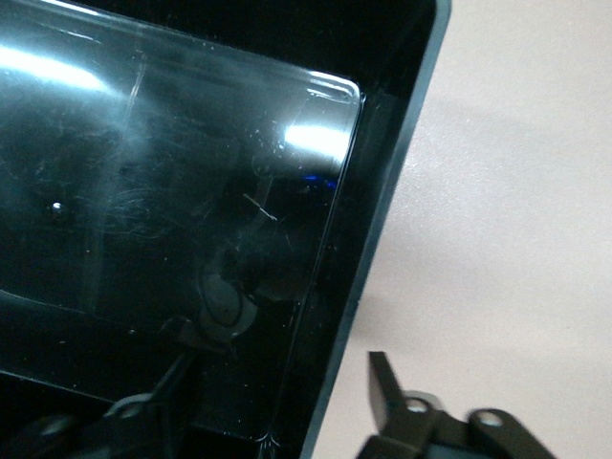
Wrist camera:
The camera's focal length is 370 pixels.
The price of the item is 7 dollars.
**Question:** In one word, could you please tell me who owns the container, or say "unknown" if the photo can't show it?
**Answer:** Unknown

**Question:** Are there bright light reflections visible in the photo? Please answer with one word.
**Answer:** Yes

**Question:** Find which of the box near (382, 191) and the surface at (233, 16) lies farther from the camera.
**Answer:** the surface at (233, 16)

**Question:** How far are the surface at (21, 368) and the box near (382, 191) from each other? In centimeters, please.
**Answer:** approximately 25.2 cm

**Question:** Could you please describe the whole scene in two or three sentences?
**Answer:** A shiny black plastic tray or box with scuffed, reflective surfaces fills the left side of the view, resting on a plain pale surface. Bright light reflections show on its glossy bottom, and two dark gripper fingers reach in from the lower edge.

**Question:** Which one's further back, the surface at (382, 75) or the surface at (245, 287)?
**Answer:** the surface at (245, 287)

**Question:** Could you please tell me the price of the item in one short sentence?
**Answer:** The price is 7 dollars.

